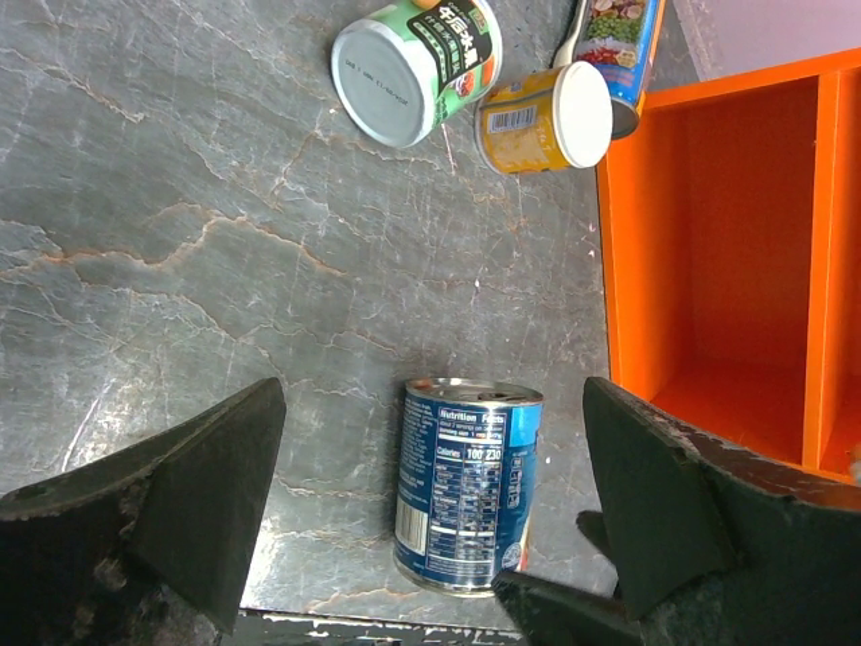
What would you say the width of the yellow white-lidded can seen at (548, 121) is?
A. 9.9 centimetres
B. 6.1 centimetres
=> B
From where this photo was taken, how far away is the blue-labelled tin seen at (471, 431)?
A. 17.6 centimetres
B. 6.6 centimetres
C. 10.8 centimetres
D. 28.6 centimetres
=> D
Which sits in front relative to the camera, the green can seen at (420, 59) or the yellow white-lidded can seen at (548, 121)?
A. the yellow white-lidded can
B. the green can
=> B
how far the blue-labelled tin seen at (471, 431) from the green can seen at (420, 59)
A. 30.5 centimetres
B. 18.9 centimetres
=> B
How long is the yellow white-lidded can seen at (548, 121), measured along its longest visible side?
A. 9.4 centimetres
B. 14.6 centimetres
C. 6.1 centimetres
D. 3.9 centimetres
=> A
